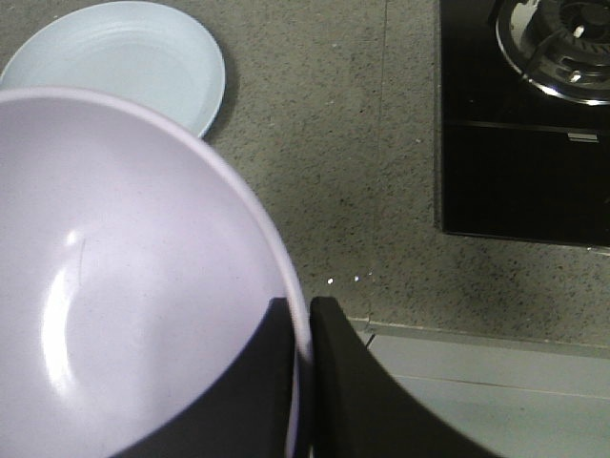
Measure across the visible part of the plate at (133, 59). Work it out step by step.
Physical size ≈ 20.8 cm
Opposite edges: (33, 35), (224, 81)
Apparent size = √((224 − 33)² + (81 − 35)²) = 196 px
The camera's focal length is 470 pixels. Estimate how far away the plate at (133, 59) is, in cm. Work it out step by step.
Distance from the camera = focal length × physical size ÷ apparent size = 470 × 20.8 ÷ 196 = 49.9 cm
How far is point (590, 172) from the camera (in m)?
0.433
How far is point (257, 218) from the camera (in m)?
0.117
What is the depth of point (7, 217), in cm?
14.7
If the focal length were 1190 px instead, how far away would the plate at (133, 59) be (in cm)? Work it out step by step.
Distance from the camera = focal length × physical size ÷ apparent size = 1190 × 20.8 ÷ 196 = 126.3 cm
